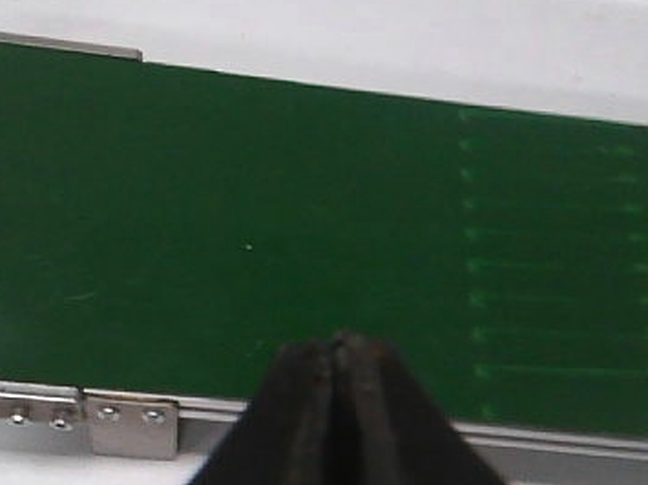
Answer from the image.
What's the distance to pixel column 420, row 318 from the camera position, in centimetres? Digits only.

35.0

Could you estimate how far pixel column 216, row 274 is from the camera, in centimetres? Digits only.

34.6

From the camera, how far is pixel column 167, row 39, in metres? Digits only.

0.481

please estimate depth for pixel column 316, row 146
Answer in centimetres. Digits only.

38.1

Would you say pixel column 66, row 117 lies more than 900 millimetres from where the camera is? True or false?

false

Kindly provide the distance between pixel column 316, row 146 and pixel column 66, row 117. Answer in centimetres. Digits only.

10.4

